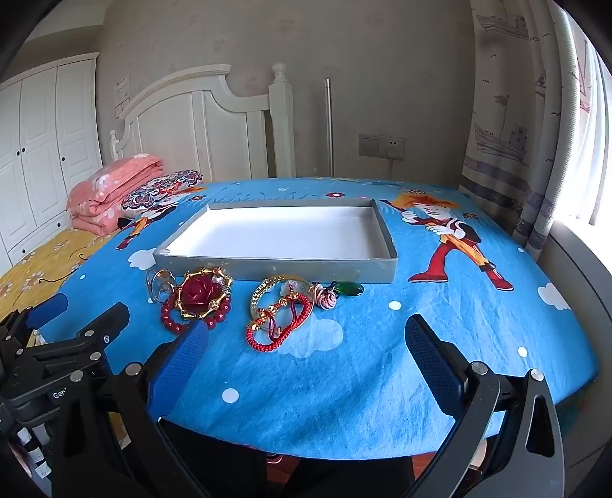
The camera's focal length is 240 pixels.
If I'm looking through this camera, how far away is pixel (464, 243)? ~30.9 cm
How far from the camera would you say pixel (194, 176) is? ~86.3 cm
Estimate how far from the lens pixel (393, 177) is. ~85.4 cm
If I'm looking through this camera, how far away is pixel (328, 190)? ~52.4 cm
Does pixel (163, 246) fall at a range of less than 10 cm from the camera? No
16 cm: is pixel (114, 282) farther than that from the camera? Yes
